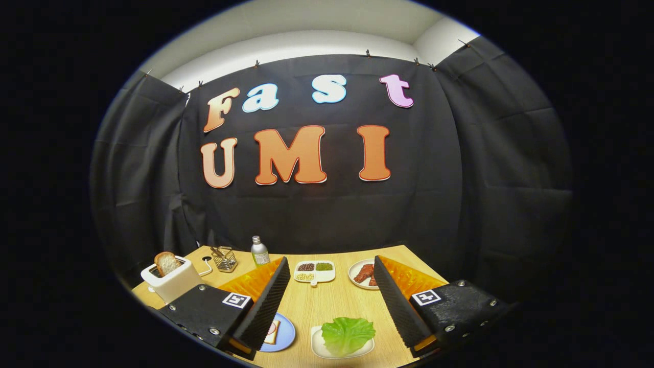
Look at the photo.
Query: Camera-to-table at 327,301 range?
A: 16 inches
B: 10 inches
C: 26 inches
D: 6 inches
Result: A
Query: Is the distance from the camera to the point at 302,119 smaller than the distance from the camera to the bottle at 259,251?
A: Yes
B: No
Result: B
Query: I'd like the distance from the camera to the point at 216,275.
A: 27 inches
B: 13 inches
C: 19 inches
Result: C
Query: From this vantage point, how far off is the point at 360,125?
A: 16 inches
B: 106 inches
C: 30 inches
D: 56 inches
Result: C
